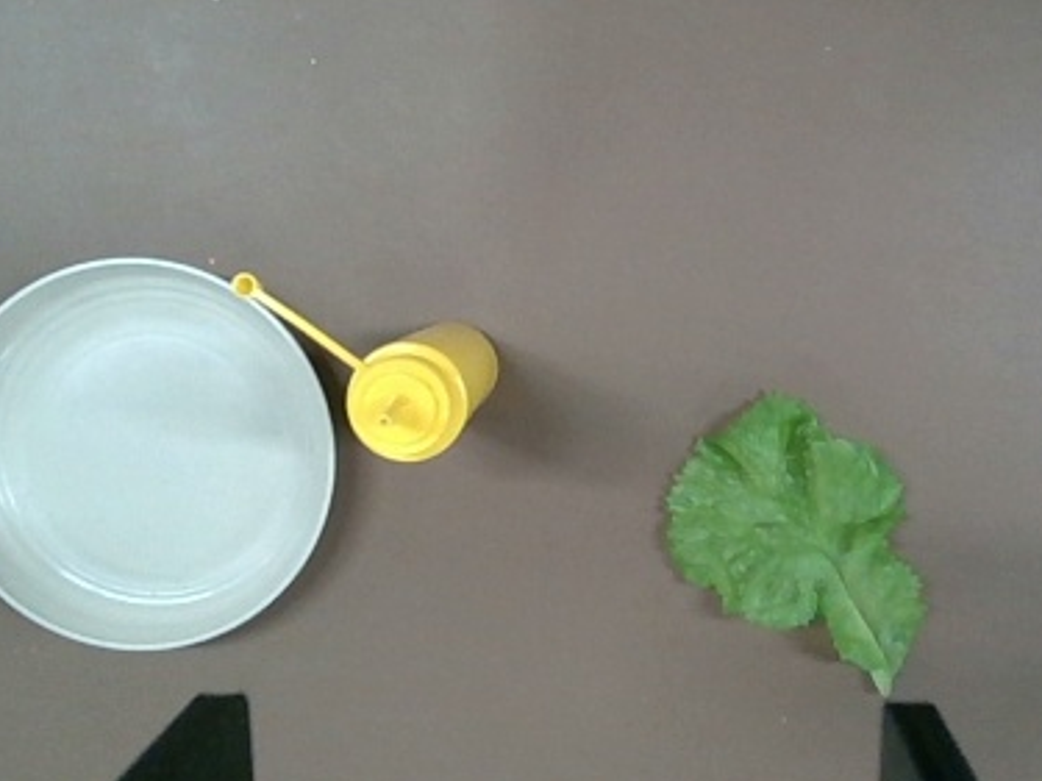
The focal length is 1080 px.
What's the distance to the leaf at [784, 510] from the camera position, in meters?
0.566 m
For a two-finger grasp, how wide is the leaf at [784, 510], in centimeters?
14.5 cm
